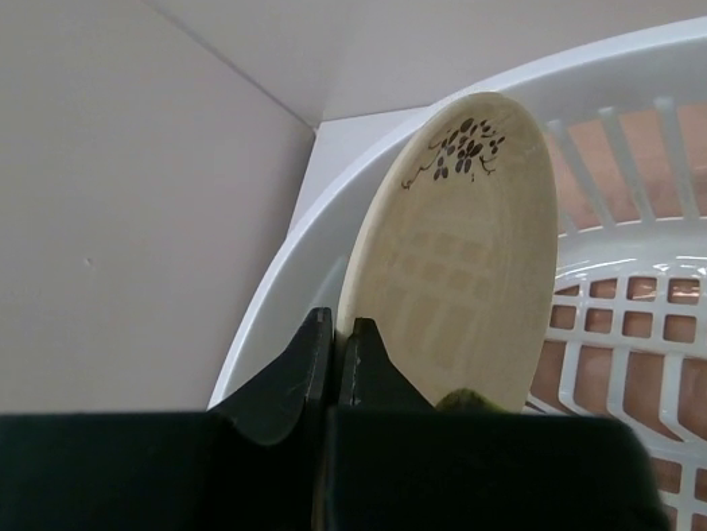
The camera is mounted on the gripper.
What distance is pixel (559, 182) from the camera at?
Around 27.4 cm.
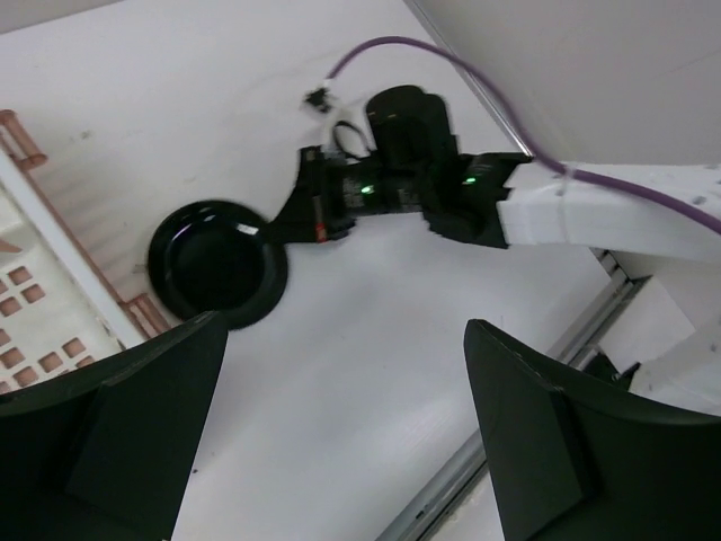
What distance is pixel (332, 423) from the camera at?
Around 49.6 cm.
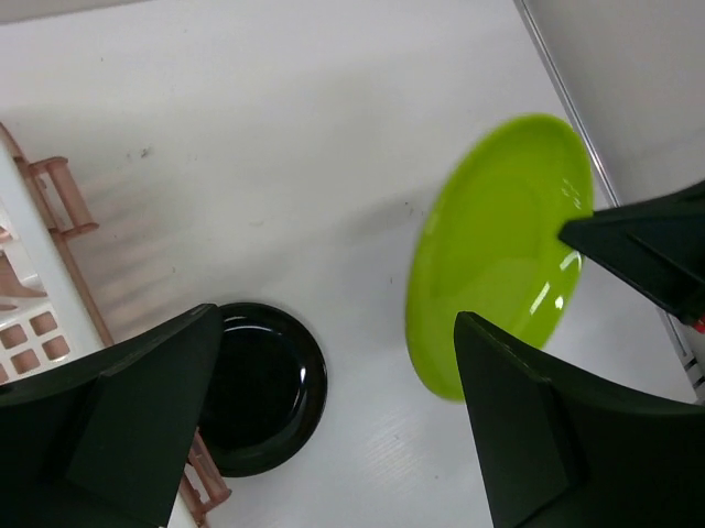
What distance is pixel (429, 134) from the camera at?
Around 50.7 cm.
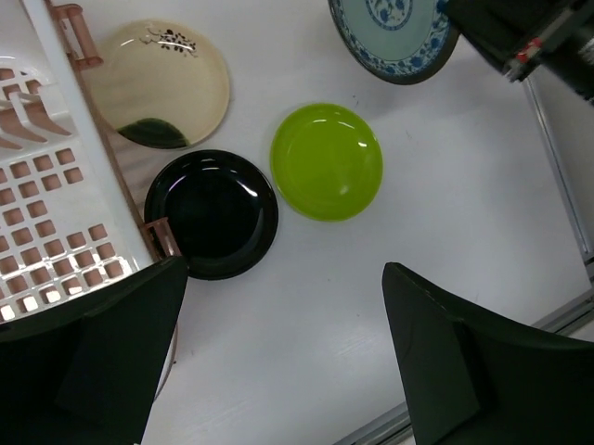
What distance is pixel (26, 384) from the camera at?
Around 6.5 cm.
